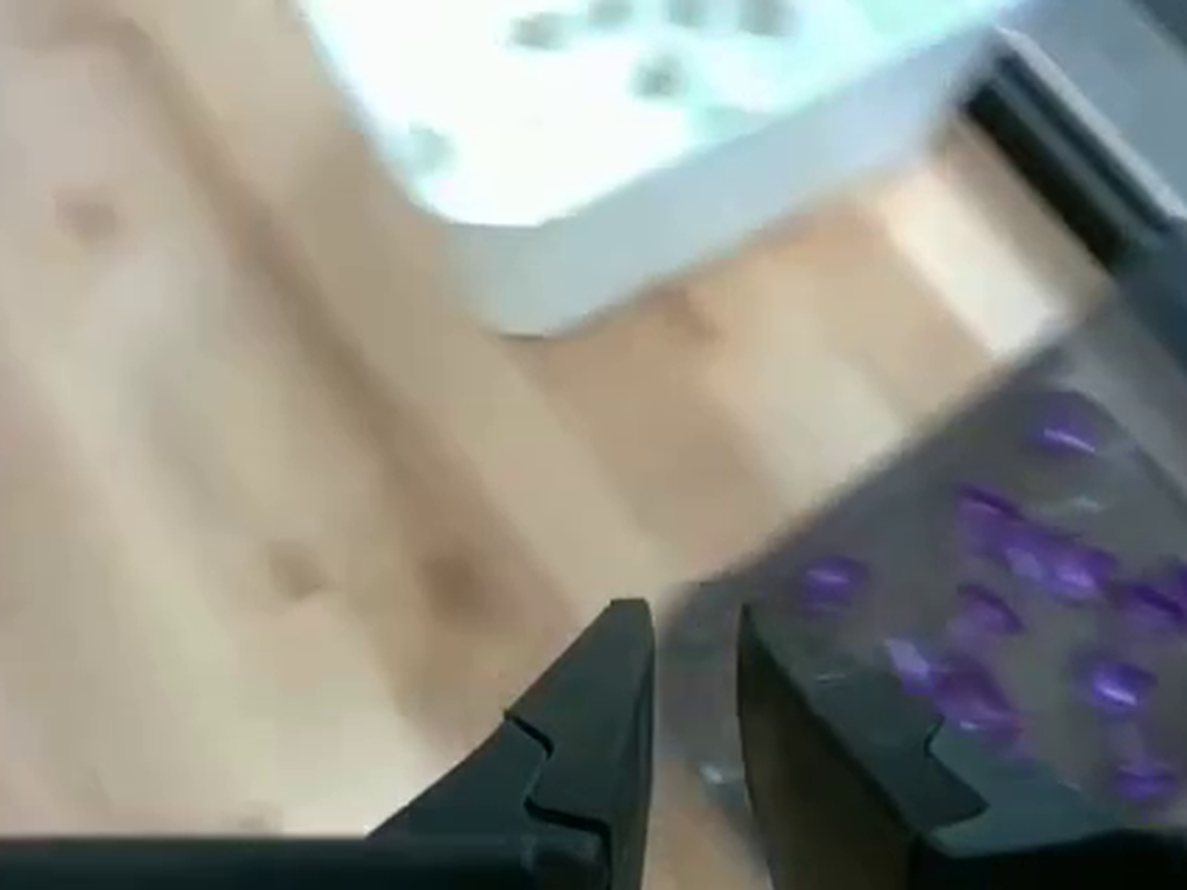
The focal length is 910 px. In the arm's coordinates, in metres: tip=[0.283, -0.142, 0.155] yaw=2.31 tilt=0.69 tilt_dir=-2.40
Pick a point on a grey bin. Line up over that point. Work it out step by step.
Grey bin: pixel (1082, 605)
Where the gripper would land: (666, 740)
Error right in the picture ≈ 0.125 m
Error up in the picture ≈ 0.039 m
Picture right, in the arm's axes = (cos(yaw), sin(yaw)) = (cos(2.31), sin(2.31)) = (-0.674, 0.739)
Picture up, in the arm's axes = (-sin(yaw), cos(yaw)) = (-0.739, -0.674)
Move = error right * picture right + error up * picture up = 0.125 * (-0.674, 0.739) + 0.039 * (-0.739, -0.674) = (-0.113, 0.066) m
Target = tip + move = (0.283, -0.142) + (-0.113, 0.066) = (0.170, -0.076) m
Length of the move = sqrt((-0.113)^2 + 0.066^2) = 0.131 m
Already lined up (within 0.02 m)? 0.131 >= 0.02, so no
